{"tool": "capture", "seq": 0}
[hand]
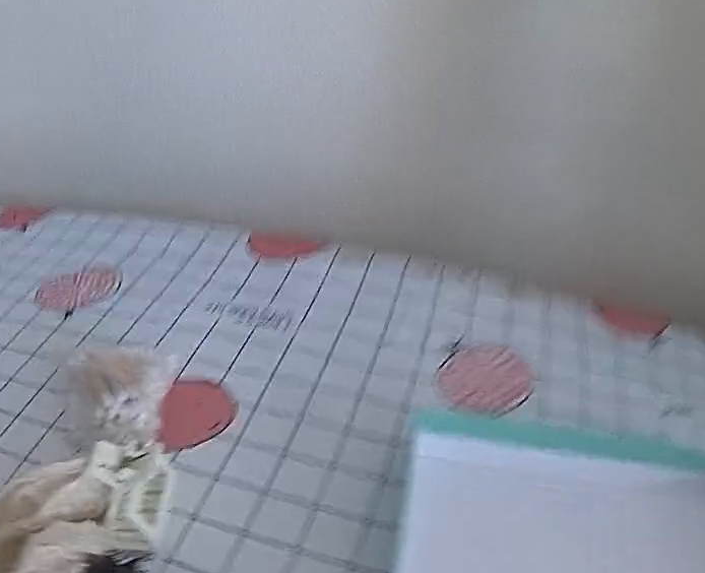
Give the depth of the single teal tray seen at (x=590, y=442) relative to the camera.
13.2 inches.
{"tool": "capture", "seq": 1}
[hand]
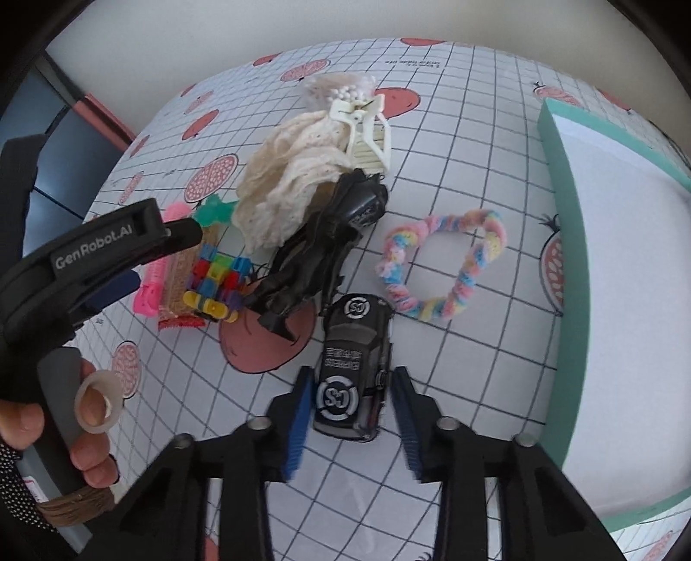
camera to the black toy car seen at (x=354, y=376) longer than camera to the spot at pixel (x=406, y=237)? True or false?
False.
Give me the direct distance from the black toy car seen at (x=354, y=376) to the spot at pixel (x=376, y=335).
0.8 inches.
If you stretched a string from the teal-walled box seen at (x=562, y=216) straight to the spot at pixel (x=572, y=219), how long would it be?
0.7 inches.
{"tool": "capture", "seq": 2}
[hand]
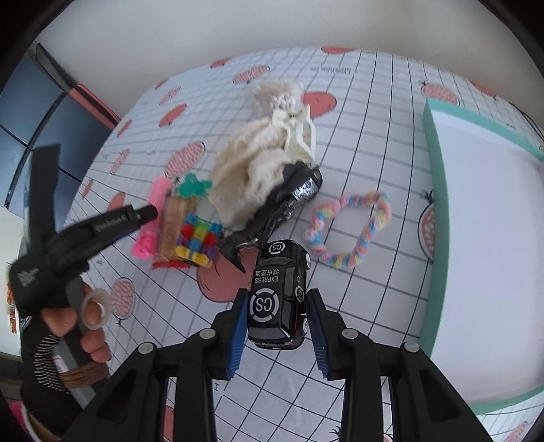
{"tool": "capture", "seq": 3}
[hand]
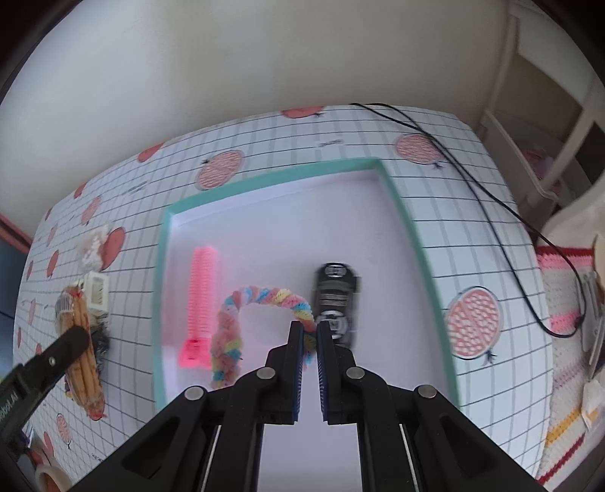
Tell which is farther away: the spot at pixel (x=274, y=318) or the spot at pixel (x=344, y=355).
The spot at pixel (x=274, y=318).
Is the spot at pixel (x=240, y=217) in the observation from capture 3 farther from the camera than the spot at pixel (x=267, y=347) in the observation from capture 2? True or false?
True.
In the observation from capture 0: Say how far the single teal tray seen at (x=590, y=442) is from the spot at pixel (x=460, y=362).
4.3 inches.
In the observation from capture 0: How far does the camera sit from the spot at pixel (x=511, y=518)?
12.1 inches.
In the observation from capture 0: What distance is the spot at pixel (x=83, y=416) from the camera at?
13.0 inches.
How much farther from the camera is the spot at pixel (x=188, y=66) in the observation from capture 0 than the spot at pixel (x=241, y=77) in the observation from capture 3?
10.6 inches.
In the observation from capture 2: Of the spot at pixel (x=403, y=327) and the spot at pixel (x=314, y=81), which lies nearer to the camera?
The spot at pixel (x=403, y=327).
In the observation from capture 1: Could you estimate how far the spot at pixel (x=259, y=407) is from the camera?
5.7 inches.
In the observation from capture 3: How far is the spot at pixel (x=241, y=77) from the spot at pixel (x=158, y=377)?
17.2 inches.
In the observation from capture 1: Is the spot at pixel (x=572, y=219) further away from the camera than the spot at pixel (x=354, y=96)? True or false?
False.
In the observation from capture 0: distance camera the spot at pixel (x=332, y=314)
17.8 inches.
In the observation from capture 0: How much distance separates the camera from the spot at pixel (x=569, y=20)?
17.6 inches.
